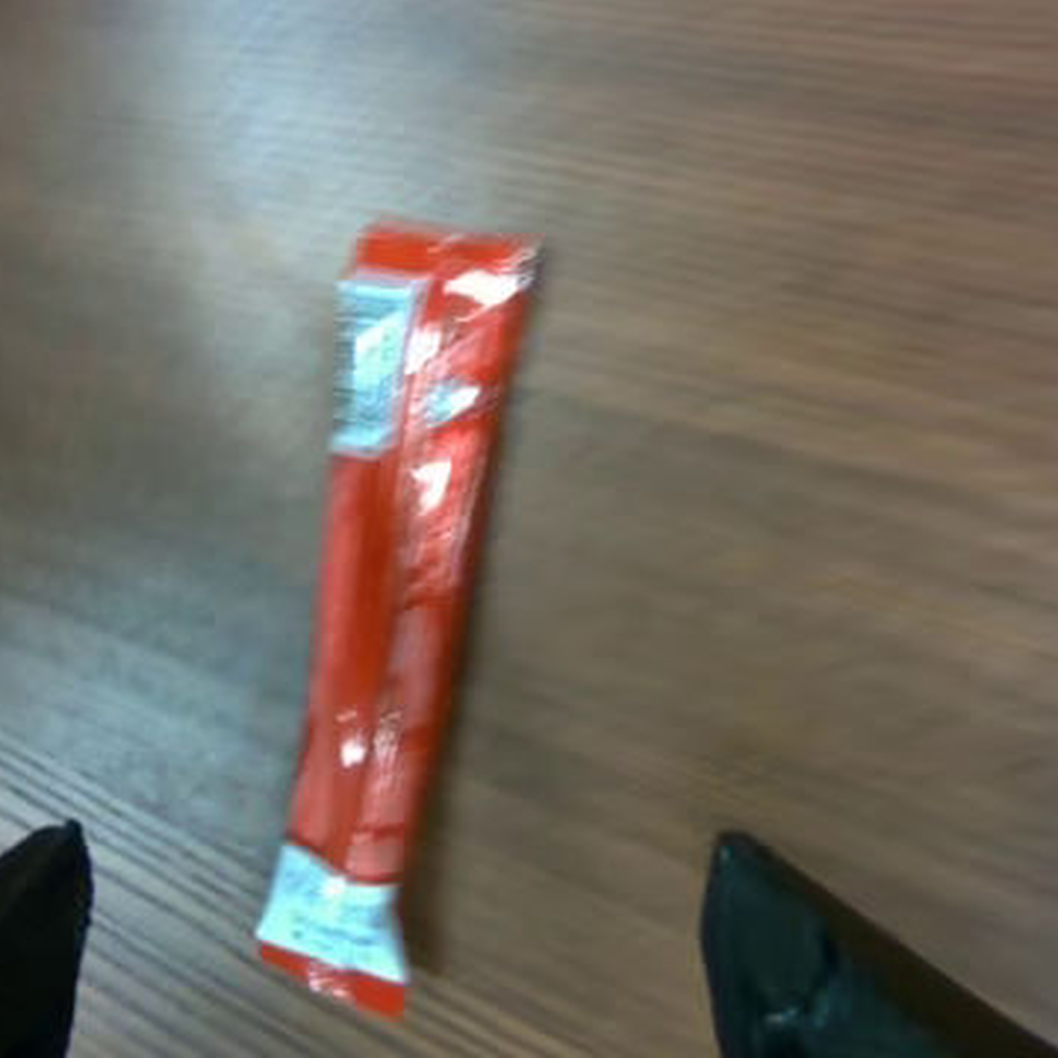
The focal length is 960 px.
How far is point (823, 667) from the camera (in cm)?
16.3
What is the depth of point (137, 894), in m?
0.23
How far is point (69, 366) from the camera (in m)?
0.22
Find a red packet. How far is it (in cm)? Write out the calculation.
Position in the image: (434, 290)
Endpoints: (312, 989), (445, 231)
Span in the image = √((445 - 312)² + (989 - 231)²) = 770 px
Actual span ≈ 15.6 cm
Depth = focal length · actual span / span in the image = 960 · 15.6 / 770 = 19.4 cm
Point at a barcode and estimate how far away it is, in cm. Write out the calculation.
Position in the image: (375, 305)
Endpoints: (369, 456), (379, 285)
Span in the image = √((379 - 369)² + (456 - 285)²) = 171 px
Actual span ≈ 3.2 cm
Depth = focal length · actual span / span in the image = 960 · 3.2 / 171 = 18.0 cm
